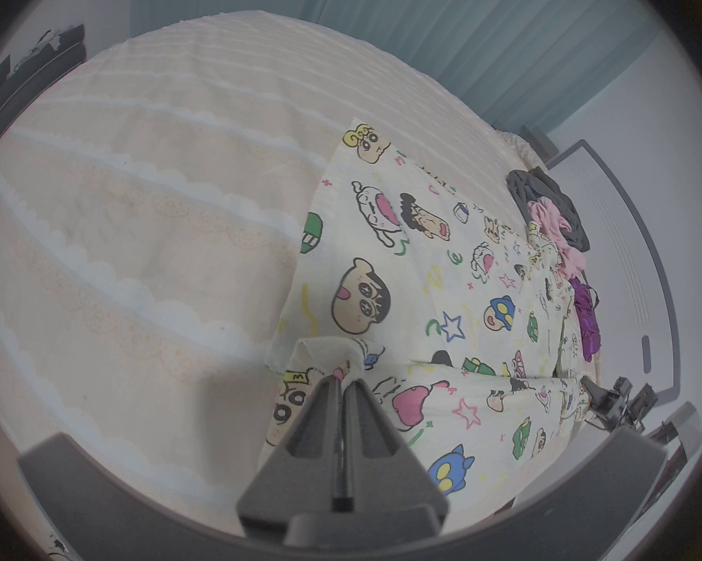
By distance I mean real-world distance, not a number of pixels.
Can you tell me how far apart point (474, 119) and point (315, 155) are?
90.0cm

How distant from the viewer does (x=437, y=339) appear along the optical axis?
0.413 feet

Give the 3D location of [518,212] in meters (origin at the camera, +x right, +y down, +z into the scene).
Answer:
(0.384, -0.153, 0.372)

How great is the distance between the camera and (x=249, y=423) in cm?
7.8

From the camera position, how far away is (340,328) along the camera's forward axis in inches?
4.14

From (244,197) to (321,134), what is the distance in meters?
0.114

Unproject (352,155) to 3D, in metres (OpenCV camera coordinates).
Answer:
(0.003, -0.118, 0.172)

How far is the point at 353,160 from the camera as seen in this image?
0.169 meters

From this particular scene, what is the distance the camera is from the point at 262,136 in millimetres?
142

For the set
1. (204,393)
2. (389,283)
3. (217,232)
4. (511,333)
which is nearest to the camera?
(204,393)

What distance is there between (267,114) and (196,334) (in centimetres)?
20.5

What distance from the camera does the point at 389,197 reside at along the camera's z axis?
16.9cm

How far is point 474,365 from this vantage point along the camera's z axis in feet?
0.484

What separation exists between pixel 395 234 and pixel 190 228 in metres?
0.135

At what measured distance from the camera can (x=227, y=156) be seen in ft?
0.401

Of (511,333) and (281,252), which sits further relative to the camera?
(511,333)

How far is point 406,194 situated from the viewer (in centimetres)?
18.7

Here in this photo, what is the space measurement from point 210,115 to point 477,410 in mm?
332

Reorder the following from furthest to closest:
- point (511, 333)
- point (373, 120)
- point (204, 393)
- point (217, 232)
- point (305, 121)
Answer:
point (373, 120), point (511, 333), point (305, 121), point (217, 232), point (204, 393)

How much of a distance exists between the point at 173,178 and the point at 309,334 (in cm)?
13.9

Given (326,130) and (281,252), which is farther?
(326,130)

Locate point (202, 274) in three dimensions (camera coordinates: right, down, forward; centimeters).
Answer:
(-8.0, -0.3, 9.3)

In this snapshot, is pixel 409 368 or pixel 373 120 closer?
pixel 409 368
